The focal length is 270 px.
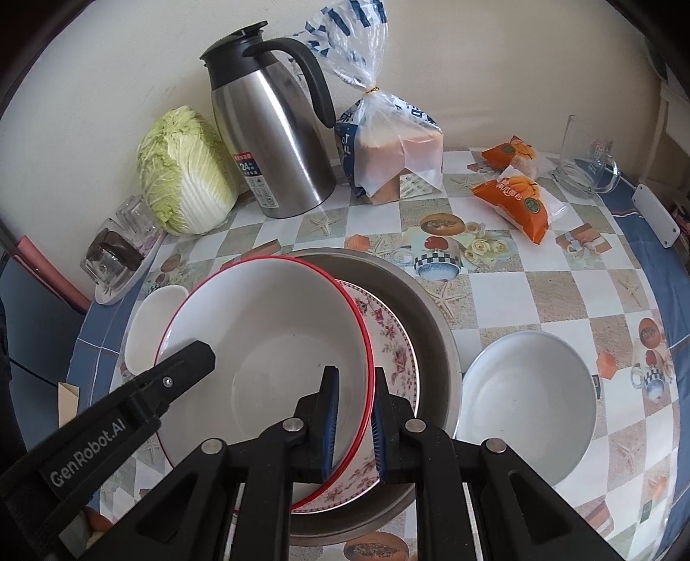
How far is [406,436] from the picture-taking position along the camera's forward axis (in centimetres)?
7.2

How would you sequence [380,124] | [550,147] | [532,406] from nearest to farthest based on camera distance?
[532,406] < [380,124] < [550,147]

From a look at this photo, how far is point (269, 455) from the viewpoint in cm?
6.1

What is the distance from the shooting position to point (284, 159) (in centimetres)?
28.5

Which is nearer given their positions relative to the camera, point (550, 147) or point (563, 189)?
point (563, 189)

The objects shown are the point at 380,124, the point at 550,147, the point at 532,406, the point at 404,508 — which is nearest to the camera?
the point at 404,508

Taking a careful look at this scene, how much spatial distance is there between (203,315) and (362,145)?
23.1cm

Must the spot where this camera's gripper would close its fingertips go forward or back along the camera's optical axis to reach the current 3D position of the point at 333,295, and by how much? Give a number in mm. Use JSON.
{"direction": "back", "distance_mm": 19}

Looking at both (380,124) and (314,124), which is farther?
(314,124)

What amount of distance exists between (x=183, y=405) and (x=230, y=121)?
30.4cm

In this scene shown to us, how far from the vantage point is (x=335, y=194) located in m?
0.363

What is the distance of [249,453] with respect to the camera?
2.60 inches

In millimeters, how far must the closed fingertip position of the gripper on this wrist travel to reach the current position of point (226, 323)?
76

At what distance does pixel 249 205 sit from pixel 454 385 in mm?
413

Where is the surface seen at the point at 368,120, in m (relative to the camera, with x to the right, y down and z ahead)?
(0.021, -0.199, 0.236)

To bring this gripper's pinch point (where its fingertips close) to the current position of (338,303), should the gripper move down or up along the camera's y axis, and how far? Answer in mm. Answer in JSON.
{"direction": "up", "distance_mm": 37}

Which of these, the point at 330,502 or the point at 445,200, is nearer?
the point at 330,502

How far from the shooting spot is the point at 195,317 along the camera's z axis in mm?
125

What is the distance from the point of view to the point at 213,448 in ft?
0.201

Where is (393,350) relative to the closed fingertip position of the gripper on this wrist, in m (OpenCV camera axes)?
(0.029, -0.004, 0.051)

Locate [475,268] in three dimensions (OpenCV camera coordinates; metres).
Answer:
(0.129, -0.037, 0.250)

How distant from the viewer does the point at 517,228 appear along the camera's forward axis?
263 millimetres

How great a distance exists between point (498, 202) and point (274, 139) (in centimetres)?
27.5

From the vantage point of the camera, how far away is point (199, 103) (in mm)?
299

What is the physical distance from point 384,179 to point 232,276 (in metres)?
0.224

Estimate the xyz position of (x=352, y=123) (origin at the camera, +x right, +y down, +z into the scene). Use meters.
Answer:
(0.003, -0.199, 0.242)

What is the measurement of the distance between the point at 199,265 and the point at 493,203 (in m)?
0.413
